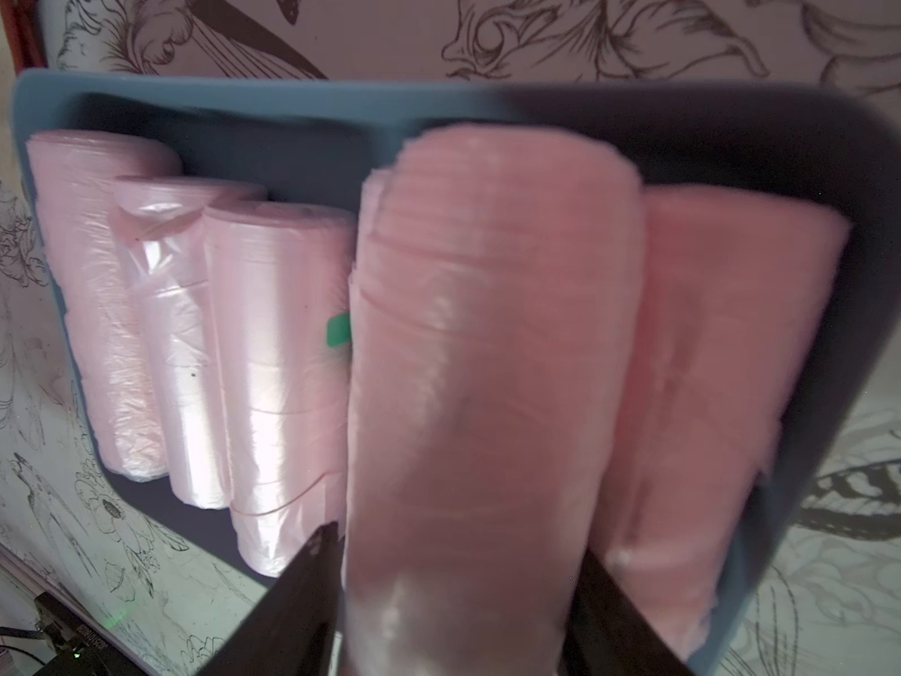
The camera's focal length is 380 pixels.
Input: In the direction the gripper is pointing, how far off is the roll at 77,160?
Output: About 80 millimetres, forward only.
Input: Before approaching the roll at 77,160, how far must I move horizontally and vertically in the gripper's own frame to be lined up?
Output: You'd move 129 millimetres left and 78 millimetres up.
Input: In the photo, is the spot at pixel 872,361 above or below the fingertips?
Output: In the photo, the spot at pixel 872,361 is above the fingertips.
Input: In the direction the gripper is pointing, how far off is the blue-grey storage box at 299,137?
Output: About 96 millimetres, forward only.
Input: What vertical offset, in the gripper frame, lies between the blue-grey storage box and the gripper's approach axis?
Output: Offset is 85 millimetres up.
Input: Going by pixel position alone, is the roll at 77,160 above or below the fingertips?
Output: The roll at 77,160 appears above the fingertips in the photo.
